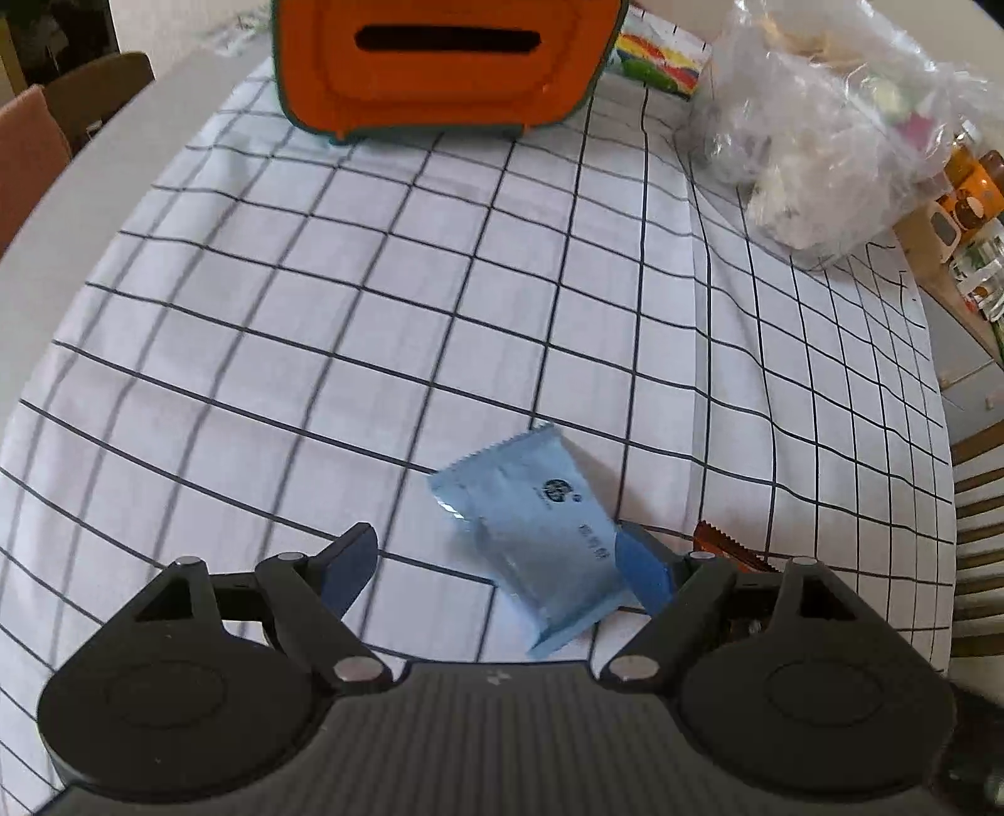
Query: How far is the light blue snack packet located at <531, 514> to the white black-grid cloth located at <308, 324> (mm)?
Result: Close to 132 millimetres.
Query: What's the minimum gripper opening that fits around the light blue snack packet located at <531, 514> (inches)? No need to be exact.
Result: Best guess: 2 inches.
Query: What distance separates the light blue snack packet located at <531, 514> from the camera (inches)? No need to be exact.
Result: It's roughly 7 inches from the lens.
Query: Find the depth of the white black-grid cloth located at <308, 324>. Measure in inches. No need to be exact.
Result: The white black-grid cloth located at <308, 324> sits about 8 inches away.
